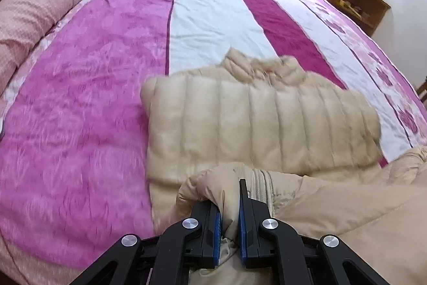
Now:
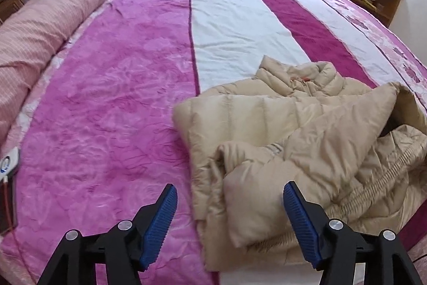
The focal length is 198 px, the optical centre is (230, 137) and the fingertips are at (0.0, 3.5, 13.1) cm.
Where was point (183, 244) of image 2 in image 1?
[137, 202]
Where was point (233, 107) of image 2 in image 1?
[190, 85]
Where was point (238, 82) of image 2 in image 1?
[203, 69]
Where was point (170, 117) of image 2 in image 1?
[139, 94]
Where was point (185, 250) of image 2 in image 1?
[138, 208]
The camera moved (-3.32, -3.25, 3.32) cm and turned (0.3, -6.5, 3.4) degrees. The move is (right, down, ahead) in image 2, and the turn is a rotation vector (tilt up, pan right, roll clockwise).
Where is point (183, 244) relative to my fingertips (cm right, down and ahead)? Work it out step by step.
In image 1: (137, 202)
Lens distortion: too large to triangulate
Depth ≈ 19.8 cm
Right of the camera ≈ -5.4 cm
Down from the camera ≈ 12.2 cm
From the fingertips = (right, down, depth) - fingertips = (-5.4, 12.2, 19.8) - (0.0, 3.5, 13.1) = (-5.4, 8.7, 6.7) cm
Is that point where the fingertips would close? no
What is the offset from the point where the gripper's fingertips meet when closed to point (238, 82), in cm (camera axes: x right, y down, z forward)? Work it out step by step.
In image 1: (203, 69)
Lens distortion: too large to triangulate
Depth ≈ 33.6 cm
Right of the camera ≈ 1.5 cm
Down from the camera ≈ -9.6 cm
From the fingertips = (right, down, depth) - fingertips = (1.5, -9.6, 33.6) - (0.0, 3.5, 13.1) = (1.5, -13.1, 20.5) cm
Is that point where the fingertips would close? no
